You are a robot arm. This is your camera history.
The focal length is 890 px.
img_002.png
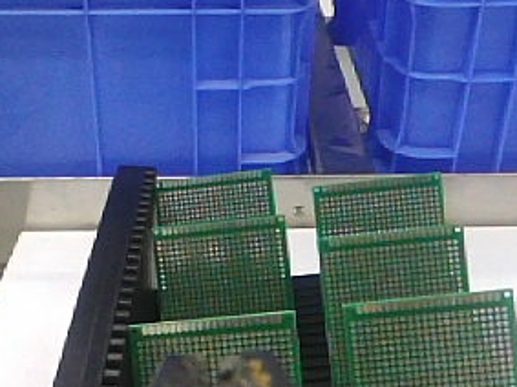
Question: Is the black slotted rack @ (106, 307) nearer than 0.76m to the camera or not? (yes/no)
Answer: Yes

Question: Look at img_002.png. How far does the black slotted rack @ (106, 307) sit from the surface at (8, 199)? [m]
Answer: Approximately 0.288m

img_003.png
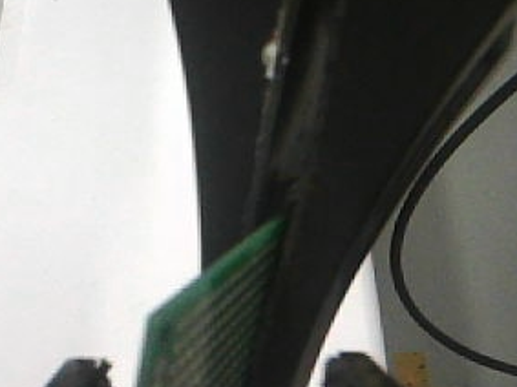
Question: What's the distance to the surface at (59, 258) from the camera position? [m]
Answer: Approximately 0.382m

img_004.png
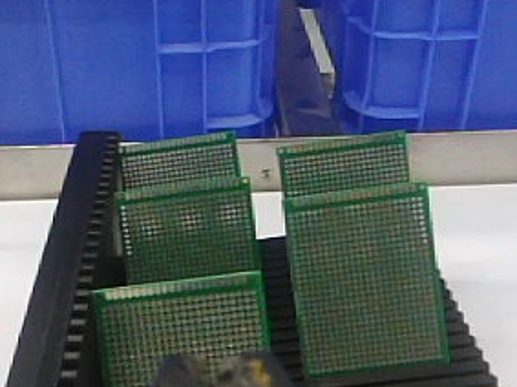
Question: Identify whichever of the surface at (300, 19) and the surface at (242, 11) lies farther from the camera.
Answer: The surface at (300, 19)

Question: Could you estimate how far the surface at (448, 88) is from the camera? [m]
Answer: Approximately 0.592m

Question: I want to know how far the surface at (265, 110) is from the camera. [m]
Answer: Approximately 0.598m

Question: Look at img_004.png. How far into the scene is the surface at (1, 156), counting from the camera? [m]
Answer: Approximately 0.574m

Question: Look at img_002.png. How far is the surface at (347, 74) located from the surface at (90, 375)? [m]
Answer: Approximately 0.535m

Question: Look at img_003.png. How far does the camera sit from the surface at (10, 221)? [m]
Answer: Approximately 0.389m

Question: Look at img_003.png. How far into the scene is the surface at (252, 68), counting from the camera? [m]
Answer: Approximately 0.132m

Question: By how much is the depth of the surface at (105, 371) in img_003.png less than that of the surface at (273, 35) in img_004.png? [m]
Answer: 0.460m

